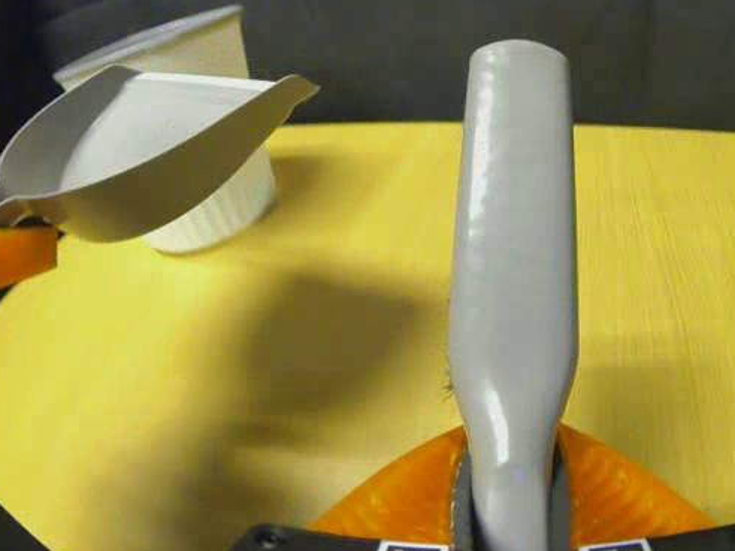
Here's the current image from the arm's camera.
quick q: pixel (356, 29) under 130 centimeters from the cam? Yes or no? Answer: Yes
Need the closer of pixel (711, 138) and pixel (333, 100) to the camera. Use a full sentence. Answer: Out of pixel (711, 138) and pixel (333, 100), closest to the camera is pixel (711, 138).
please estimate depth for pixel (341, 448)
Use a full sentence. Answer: The camera's distance to pixel (341, 448) comes out to 29 centimeters.
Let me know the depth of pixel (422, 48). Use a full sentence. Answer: Pixel (422, 48) appears at a camera distance of 61 centimeters.
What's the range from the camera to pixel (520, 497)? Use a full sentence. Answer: By my estimate, pixel (520, 497) is 10 centimeters from the camera.
